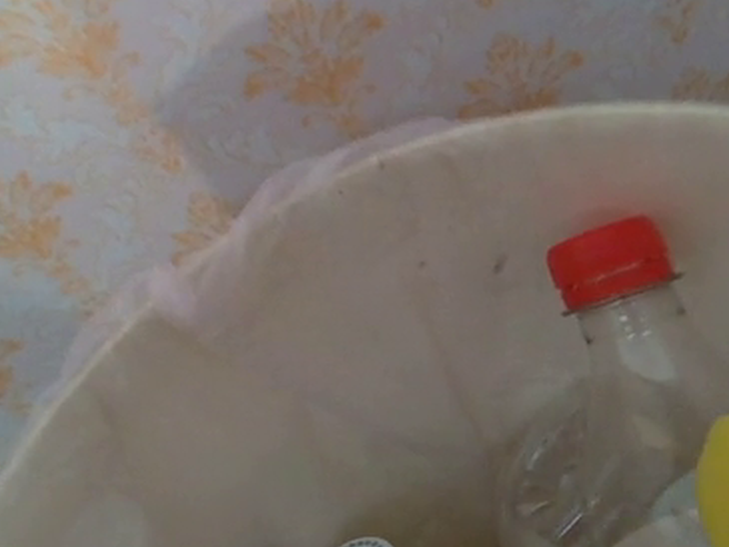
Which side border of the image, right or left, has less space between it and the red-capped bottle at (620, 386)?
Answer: right
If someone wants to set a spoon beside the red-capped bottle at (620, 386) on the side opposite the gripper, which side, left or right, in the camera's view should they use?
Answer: right
